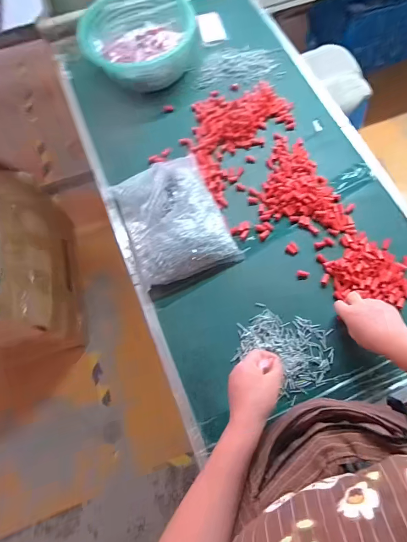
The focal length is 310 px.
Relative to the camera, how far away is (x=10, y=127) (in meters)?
1.917

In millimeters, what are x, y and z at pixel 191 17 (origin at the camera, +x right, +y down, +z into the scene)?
(-21, -604, 786)

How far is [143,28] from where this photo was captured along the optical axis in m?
0.832

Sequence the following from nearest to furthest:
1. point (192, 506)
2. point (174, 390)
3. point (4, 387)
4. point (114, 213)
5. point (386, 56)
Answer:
point (192, 506)
point (174, 390)
point (114, 213)
point (4, 387)
point (386, 56)

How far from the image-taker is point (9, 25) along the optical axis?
40.75 inches

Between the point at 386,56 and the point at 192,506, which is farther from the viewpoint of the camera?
the point at 386,56

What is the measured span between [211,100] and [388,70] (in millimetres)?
1572

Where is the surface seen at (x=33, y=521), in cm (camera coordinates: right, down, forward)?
(-63.9, 96.1, 124.8)

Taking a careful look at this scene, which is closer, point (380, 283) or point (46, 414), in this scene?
point (380, 283)

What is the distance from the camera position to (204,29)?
88.2 cm

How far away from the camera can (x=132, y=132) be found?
2.746 feet

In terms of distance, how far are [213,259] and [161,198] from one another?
0.542ft

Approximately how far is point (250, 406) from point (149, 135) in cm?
70.1

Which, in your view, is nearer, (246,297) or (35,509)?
(246,297)

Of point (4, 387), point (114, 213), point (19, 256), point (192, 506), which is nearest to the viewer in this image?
point (192, 506)

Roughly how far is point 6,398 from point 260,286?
3.899ft

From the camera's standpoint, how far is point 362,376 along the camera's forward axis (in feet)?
1.730

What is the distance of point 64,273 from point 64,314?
0.525ft

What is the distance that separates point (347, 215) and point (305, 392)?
38.1 centimetres

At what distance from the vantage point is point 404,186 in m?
1.682

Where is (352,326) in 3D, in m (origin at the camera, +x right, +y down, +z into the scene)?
(0.254, 0.095, 0.501)

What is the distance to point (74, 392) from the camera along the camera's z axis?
142.9 centimetres

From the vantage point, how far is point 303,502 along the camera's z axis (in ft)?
0.774
